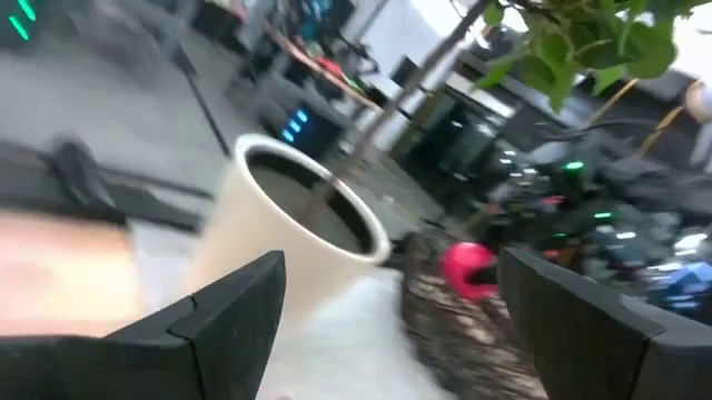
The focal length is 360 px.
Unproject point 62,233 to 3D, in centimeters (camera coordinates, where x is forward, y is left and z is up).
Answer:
(26.9, 22.4, -2.3)

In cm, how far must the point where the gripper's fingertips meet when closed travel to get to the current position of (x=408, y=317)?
38.1

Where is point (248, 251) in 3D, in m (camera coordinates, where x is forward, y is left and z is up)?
(0.227, 0.070, -0.030)

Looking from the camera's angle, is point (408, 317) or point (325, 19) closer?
point (408, 317)

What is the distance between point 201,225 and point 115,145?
1.792 meters

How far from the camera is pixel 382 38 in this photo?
12.231 ft

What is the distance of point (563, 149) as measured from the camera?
1.569 ft

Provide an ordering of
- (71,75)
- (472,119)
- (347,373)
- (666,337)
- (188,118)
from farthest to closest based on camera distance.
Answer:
1. (472,119)
2. (188,118)
3. (71,75)
4. (347,373)
5. (666,337)

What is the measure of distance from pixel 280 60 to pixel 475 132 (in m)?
2.500

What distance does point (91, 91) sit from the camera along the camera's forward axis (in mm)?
2025

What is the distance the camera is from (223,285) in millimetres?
80

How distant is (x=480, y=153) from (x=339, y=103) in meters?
1.943

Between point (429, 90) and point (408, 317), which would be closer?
point (408, 317)

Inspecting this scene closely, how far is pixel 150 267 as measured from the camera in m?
0.297

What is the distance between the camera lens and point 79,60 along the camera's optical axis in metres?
2.217

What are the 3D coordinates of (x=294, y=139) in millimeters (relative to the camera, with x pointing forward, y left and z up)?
(3438, 623, 613)

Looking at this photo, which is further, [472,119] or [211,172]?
[472,119]

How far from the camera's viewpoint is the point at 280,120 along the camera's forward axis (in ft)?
11.568

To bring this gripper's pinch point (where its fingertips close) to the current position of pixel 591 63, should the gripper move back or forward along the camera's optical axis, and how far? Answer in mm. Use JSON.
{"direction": "forward", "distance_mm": 107}

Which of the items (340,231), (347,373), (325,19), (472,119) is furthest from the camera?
(472,119)

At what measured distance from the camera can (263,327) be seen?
8.7 centimetres

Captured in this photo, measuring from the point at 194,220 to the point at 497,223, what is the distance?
409mm

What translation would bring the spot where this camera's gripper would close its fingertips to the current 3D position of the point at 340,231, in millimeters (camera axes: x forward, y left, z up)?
(195, 26, -5)

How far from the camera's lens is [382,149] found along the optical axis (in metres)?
4.932

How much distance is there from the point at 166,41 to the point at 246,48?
0.686 m

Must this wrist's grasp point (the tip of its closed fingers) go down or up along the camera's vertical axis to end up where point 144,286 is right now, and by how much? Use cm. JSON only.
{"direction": "down", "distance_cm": 4.5}

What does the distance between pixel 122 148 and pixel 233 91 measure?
187.4cm
